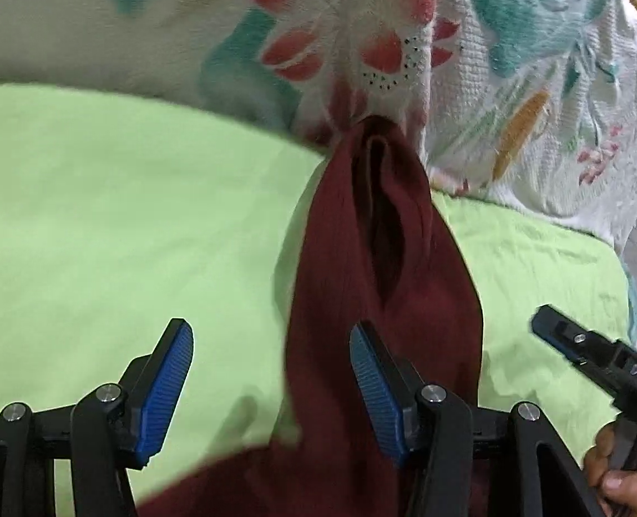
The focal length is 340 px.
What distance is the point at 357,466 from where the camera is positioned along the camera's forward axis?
0.175 m

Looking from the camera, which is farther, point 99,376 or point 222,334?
point 222,334

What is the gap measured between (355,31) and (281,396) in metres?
0.242

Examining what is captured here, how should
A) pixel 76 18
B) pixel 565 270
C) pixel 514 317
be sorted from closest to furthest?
pixel 76 18
pixel 514 317
pixel 565 270

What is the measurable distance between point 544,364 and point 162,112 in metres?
0.440

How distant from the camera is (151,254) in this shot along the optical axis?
18.2 cm

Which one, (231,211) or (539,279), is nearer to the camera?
(231,211)

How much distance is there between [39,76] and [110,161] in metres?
0.108

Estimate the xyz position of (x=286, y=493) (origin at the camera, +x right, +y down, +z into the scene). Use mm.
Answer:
(-13, 132, 157)

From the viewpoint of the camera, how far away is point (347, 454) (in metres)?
0.175

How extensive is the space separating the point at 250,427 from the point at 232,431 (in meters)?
0.011

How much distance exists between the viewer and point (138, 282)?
17.3 cm

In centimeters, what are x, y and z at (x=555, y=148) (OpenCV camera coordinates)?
(31.7, -13.4, 35.3)

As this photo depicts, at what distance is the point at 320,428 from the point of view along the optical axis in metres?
0.174

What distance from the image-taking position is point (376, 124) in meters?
0.259

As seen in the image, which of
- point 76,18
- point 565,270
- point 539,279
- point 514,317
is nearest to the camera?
point 76,18

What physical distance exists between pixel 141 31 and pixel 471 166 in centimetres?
33.5

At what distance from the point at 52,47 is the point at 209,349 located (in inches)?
9.43

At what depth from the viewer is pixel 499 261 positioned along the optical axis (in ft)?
1.145

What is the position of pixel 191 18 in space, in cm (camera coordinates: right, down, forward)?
(-7.8, -15.6, 17.1)

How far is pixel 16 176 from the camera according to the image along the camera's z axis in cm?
14.9

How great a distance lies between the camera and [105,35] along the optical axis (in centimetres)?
16.2

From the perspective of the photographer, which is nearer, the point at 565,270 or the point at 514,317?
the point at 514,317
